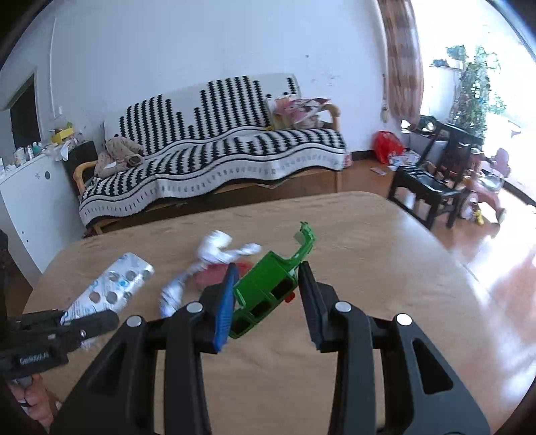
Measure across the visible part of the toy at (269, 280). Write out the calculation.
True size ≈ 2.4 cm
Edges: (254, 265), (286, 297)
Apparent size = √((286 - 254)² + (297 - 265)²) = 45 px
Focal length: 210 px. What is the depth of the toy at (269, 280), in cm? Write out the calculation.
Distance from the camera = focal length × true size / apparent size = 210 × 2.4 / 45 = 11.2 cm
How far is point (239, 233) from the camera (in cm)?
45.7
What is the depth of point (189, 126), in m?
1.300
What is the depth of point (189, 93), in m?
1.258
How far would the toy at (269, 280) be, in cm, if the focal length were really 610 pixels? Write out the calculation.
Distance from the camera = focal length × true size / apparent size = 610 × 2.4 / 45 = 32.5 cm
